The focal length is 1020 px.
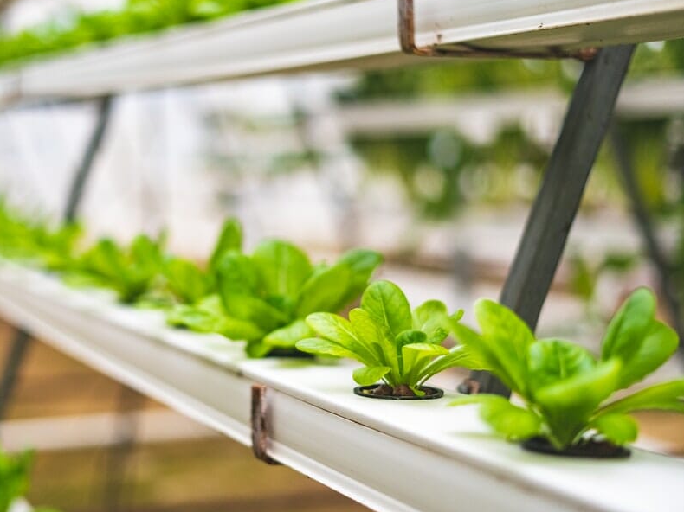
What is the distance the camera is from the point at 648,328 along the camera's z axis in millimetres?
583

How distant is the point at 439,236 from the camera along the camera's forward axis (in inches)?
212

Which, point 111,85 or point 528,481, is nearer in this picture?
point 528,481

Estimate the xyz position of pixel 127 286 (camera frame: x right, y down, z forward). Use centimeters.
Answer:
(-27, 4, 129)

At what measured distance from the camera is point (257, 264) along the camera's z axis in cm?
94

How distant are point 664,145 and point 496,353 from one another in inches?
116

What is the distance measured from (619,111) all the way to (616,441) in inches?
92.8

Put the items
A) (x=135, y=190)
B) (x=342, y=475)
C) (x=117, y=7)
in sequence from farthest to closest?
(x=135, y=190)
(x=117, y=7)
(x=342, y=475)

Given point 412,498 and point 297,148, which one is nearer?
point 412,498

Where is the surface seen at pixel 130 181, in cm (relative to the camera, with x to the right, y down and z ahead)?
(-155, -55, 745)

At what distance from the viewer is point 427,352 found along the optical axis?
2.14 feet

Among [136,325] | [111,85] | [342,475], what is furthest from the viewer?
[111,85]

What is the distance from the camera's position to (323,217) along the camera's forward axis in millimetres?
7437

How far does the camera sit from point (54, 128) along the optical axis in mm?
7469

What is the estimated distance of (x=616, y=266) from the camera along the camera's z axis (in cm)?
340

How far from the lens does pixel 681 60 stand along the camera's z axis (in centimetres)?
307

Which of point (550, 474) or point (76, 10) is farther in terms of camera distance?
point (76, 10)

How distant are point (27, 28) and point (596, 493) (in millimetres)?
2285

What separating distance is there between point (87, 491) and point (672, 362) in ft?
5.81

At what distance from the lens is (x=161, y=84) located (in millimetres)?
1342

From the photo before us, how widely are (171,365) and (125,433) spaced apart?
2.29m

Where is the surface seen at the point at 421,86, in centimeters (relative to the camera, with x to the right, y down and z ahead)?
(33, -71, 428)

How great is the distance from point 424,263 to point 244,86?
158 centimetres
